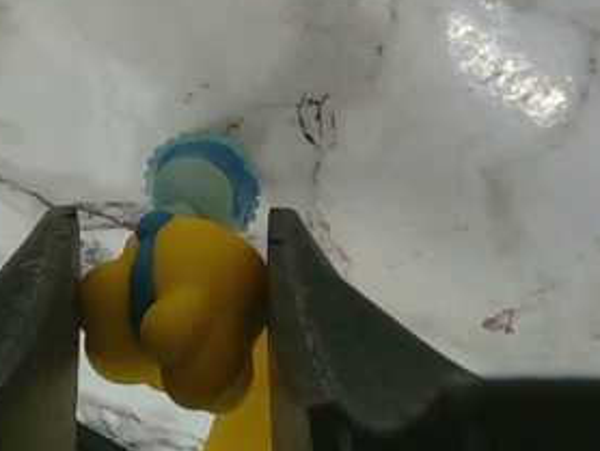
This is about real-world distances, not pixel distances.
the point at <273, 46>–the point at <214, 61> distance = 13 millimetres
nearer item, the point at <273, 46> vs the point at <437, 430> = the point at <437, 430>
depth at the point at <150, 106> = 185 millimetres
